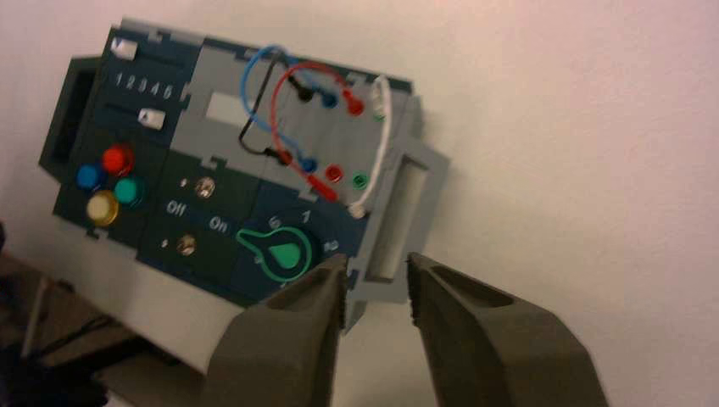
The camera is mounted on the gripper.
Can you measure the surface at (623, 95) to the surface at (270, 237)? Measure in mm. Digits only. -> 333
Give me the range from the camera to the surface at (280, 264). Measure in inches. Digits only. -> 11
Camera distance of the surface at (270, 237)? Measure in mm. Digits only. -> 277
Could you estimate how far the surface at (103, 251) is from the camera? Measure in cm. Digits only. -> 44
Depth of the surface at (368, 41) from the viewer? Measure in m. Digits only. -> 0.38
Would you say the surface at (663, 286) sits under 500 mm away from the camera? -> Yes
